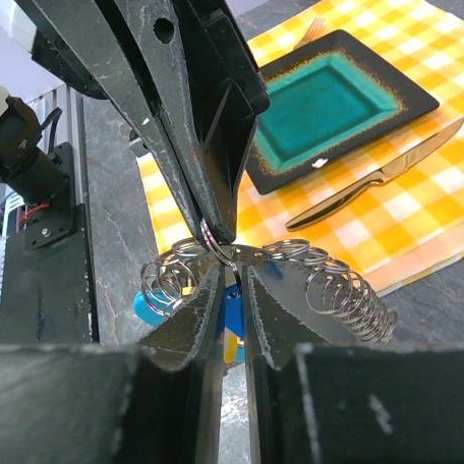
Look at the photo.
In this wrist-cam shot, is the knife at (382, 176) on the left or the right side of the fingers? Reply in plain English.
To line up with the knife at (382, 176), the gripper must shift right.
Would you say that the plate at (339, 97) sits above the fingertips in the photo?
Yes.
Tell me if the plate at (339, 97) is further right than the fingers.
yes
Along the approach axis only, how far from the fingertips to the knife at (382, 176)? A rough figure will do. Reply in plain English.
The gripper's remaining advance to be level with the knife at (382, 176) is 21 cm.
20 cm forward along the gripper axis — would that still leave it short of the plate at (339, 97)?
yes
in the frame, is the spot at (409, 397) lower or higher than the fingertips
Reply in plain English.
The spot at (409, 397) is lower in the frame.
